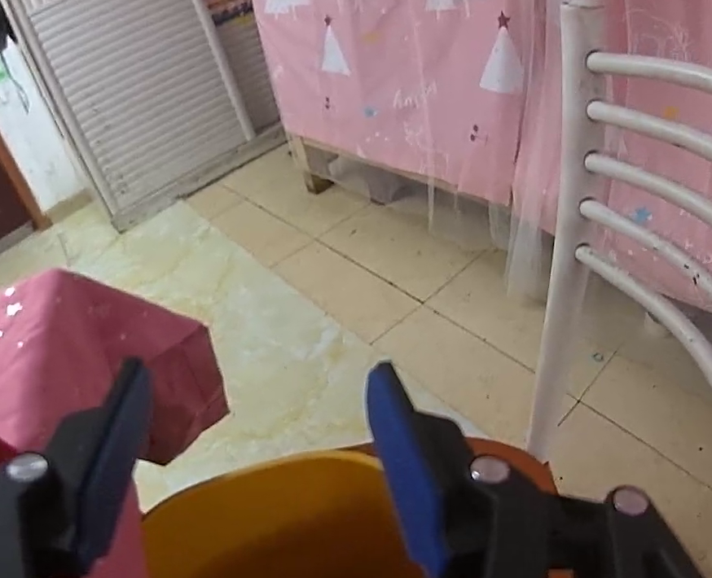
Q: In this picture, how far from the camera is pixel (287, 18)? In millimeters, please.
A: Roughly 1379 mm.
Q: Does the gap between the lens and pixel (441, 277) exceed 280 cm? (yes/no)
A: no
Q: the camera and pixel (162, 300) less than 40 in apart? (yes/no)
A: no
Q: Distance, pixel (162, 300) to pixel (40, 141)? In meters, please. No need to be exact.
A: Straight line: 1.34 m.
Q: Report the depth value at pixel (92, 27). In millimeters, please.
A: I'd estimate 1554 mm.
